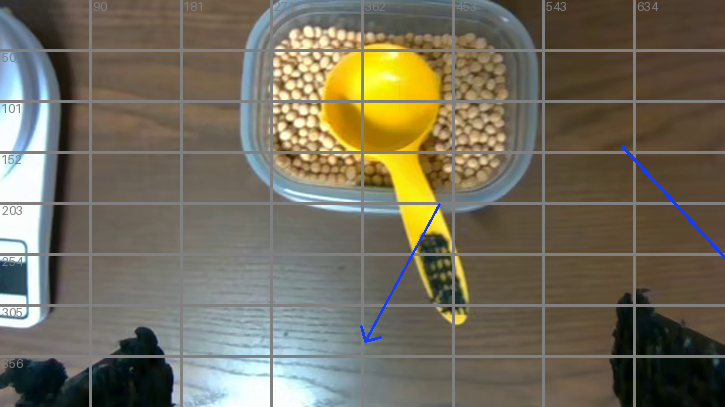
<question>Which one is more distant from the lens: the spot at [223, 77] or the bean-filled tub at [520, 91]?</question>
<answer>The more distant is the spot at [223, 77].</answer>
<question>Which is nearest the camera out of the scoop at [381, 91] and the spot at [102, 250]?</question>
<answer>Pretty sure it's the scoop at [381, 91].</answer>
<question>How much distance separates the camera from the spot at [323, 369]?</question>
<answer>The depth is 31.9 centimetres.</answer>
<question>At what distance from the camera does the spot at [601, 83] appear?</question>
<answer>That's 31.4 centimetres.</answer>
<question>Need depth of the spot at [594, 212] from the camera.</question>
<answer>31.5 centimetres or so.</answer>
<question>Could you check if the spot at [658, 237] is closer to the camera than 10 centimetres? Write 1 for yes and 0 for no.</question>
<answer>0</answer>
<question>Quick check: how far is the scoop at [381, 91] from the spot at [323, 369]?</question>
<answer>That's roughly 19.7 centimetres.</answer>
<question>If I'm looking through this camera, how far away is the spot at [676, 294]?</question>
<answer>I'd say 31.3 centimetres.</answer>
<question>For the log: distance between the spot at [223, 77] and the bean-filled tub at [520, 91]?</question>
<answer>About 20.3 centimetres apart.</answer>
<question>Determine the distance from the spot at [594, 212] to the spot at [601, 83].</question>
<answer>I'd say 9.3 centimetres.</answer>
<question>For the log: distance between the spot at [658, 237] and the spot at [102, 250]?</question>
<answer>Close to 40.0 centimetres.</answer>
